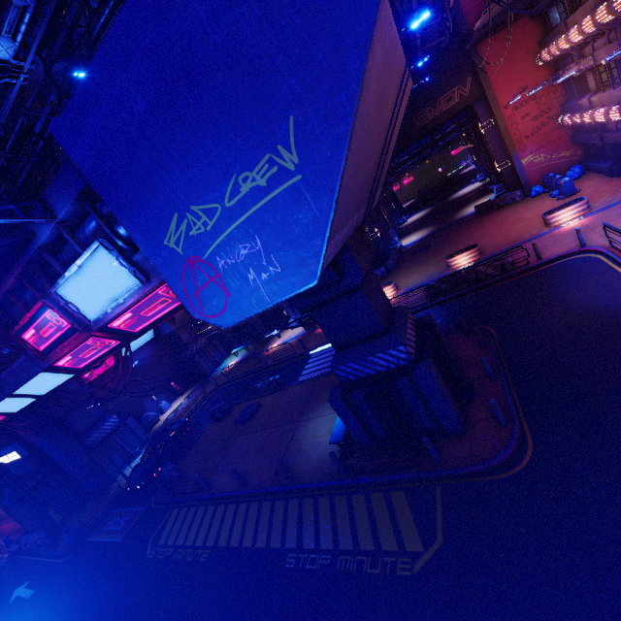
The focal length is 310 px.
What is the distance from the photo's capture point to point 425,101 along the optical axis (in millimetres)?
27844

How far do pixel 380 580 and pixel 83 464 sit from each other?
79.8 ft

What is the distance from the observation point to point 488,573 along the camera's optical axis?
713 centimetres

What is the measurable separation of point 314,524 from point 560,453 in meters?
7.93

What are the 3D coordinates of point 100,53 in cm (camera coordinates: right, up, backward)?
(-411, 503, -608)

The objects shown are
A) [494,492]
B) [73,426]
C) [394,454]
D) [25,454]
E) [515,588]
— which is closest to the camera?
[515,588]

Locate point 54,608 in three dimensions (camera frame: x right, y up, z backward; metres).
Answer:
(-12.30, -14.35, -14.94)

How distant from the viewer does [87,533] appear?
19297 mm

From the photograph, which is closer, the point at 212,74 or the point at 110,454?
the point at 212,74

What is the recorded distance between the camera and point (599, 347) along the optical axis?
34.7ft

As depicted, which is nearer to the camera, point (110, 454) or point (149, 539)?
point (149, 539)

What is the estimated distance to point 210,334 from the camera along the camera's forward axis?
125 ft

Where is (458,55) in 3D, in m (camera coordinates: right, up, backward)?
(12.32, 21.21, -25.86)

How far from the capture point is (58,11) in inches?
245

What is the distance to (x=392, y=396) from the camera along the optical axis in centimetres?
1069

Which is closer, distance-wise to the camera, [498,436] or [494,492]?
[494,492]

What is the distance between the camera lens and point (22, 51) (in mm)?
29719

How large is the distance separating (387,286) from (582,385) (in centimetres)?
1575

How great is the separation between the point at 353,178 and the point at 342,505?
34.8 feet

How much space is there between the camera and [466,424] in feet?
35.0

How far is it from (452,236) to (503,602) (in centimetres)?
2789

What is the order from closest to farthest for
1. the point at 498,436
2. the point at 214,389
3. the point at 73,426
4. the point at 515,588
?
the point at 515,588, the point at 498,436, the point at 73,426, the point at 214,389

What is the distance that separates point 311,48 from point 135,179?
476cm
